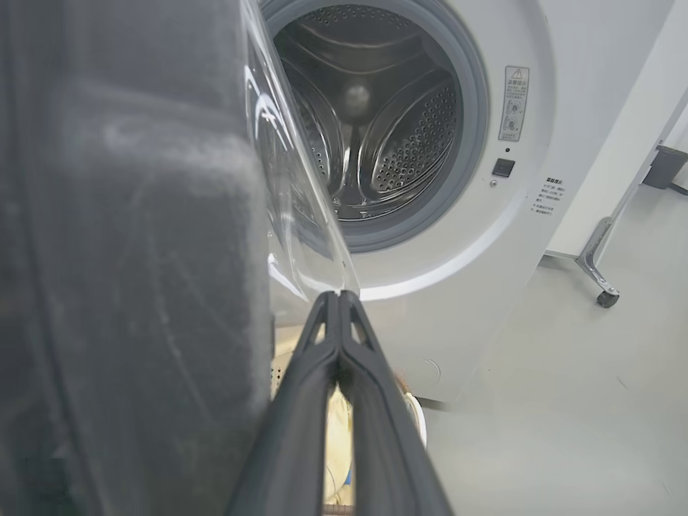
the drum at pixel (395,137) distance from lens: 73 cm
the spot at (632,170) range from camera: 104 cm
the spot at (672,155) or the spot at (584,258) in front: The spot at (584,258)
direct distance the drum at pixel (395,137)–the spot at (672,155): 317 cm
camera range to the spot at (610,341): 95 cm
